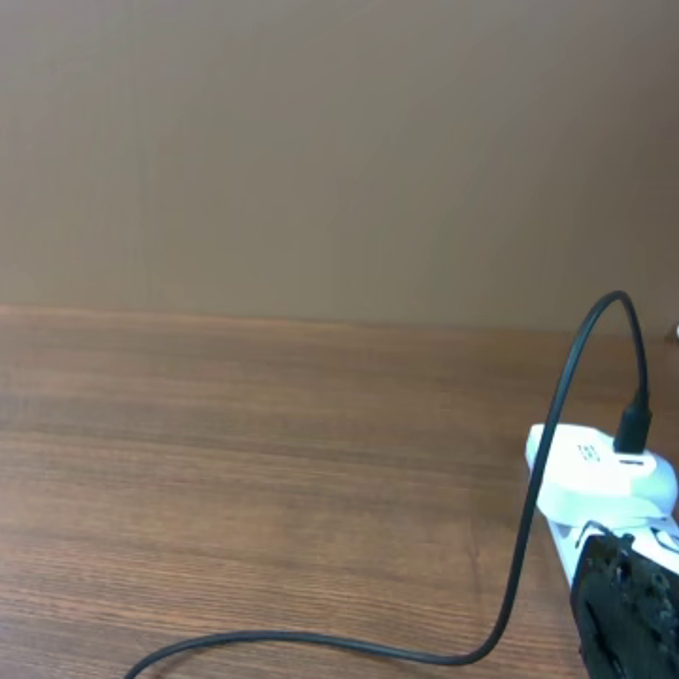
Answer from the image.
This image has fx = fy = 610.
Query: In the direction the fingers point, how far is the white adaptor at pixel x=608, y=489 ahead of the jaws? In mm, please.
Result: 186 mm
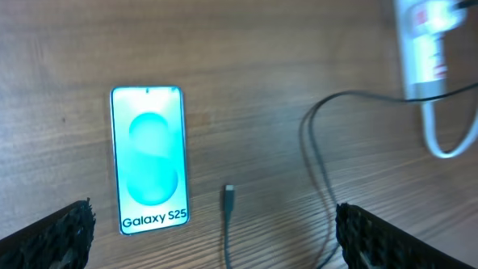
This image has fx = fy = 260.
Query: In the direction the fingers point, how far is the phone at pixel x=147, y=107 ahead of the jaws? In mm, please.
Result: 174 mm
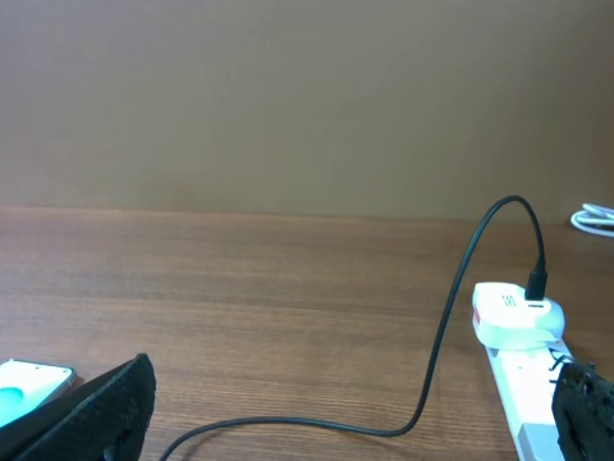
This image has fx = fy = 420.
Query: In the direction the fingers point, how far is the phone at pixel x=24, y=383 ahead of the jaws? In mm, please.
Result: 168 mm
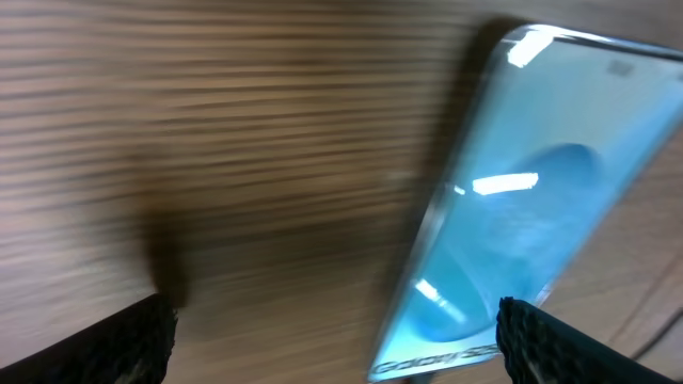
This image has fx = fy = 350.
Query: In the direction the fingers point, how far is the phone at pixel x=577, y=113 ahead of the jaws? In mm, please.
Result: 21 mm
